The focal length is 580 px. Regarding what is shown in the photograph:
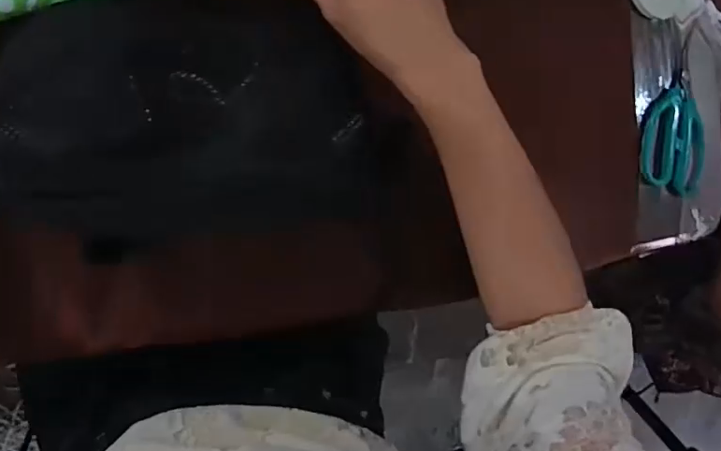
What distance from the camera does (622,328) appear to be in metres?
0.359

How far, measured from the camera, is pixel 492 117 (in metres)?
0.331

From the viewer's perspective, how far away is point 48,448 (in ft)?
1.489

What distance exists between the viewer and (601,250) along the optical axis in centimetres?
47.8

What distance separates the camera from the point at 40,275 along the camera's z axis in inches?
13.01

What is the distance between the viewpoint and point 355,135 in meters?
0.368
